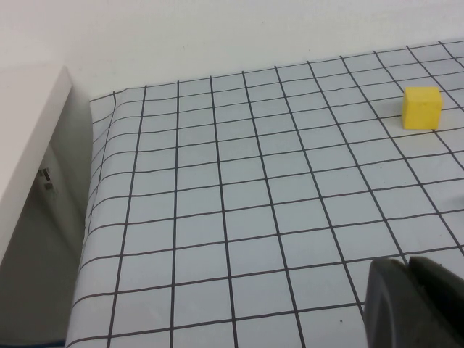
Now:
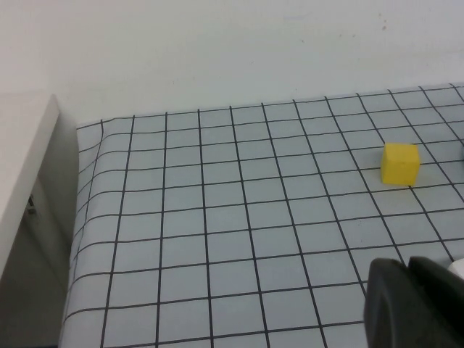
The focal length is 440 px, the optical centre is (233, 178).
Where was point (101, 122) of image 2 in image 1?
[113, 94]
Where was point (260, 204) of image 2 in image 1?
[276, 156]
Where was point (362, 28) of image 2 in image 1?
out of view
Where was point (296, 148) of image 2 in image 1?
[312, 103]
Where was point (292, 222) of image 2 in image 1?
[310, 169]
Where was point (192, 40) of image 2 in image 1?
[200, 0]
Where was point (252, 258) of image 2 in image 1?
[270, 204]
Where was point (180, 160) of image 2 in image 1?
[193, 122]
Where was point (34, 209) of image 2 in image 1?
[51, 184]
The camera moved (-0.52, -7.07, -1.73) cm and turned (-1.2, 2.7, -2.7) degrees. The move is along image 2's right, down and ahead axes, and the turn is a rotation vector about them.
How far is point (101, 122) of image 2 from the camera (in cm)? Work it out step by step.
In image 1: (113, 94)
Lens distortion: small
Without the rotation = (113, 94) rotated by (1.2, -2.7, 2.7) degrees = (94, 77)
Disparity in y = 77 - 122 = -45 px
Pixels from centre = 77 - 178 = -101 px
Depth = (focal length × move down - pixels from centre × move ahead) / disparity = (440 × (-7.07) - (-101) × (-1.73)) / (-45) = (-3110.8 - 174.73) / (-45) = -3285.53 / (-45) = 73.0 cm
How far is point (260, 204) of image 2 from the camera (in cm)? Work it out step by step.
In image 1: (276, 156)
Lens distortion: small
Without the rotation = (276, 156) rotated by (1.2, -2.7, 2.7) degrees = (256, 148)
Disparity in y = 148 - 204 = -56 px
Pixels from centre = 148 - 178 = -30 px
Depth = (focal length × move down - pixels from centre × move ahead) / disparity = (440 × (-7.07) - (-30) × (-1.73)) / (-56) = (-3110.8 - 51.9) / (-56) = -3162.7 / (-56) = 56.5 cm
